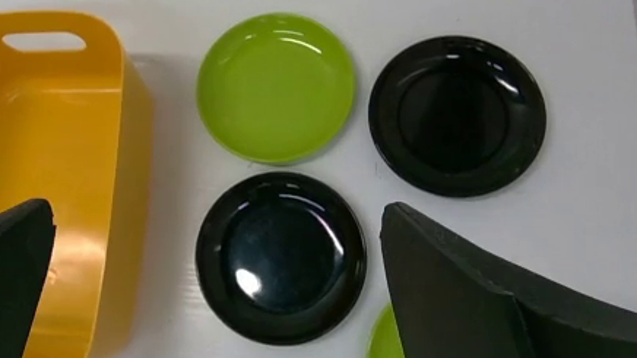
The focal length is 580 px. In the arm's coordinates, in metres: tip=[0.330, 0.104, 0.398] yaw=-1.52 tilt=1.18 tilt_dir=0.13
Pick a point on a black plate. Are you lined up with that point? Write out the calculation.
Black plate: pixel (279, 254)
Going straight down, the gripper lands at: (318, 289)
Error right in the picture ≈ -0.032 m
Error up in the picture ≈ 0.031 m
Picture right, in the arm's axes = (cos(yaw), sin(yaw)) = (cos(-1.52), sin(-1.52)) = (0.051, -0.999)
Picture up, in the arm's axes = (-sin(yaw), cos(yaw)) = (0.999, 0.051)
Move = error right × picture right + error up × picture up = -0.032 × (0.051, -0.999) + 0.031 × (0.999, 0.051) = (0.029, 0.034) m
New position = tip + move = (0.330, 0.104) + (0.029, 0.034) = (0.359, 0.138) m
Length of the move = √(0.029² + 0.034²) = 0.045 m
Lined up (within 0.02 m)? 0.045 ≥ 0.02, so no
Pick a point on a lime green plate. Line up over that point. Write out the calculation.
Lime green plate: pixel (276, 82)
Going straight down, the gripper lands at: (318, 289)
Error right in the picture ≈ -0.031 m
Error up in the picture ≈ 0.196 m
Picture right, in the arm's axes = (cos(yaw), sin(yaw)) = (cos(-1.52), sin(-1.52)) = (0.051, -0.999)
Picture up, in the arm's axes = (-sin(yaw), cos(yaw)) = (0.999, 0.051)
Move = error right × picture right + error up × picture up = -0.031 × (0.051, -0.999) + 0.196 × (0.999, 0.051) = (0.194, 0.041) m
New position = tip + move = (0.330, 0.104) + (0.194, 0.041) = (0.524, 0.145) m
Length of the move = √(0.194² + 0.041²) = 0.198 m
Lined up before moving (within 0.02 m)? 0.198 ≥ 0.02, so no
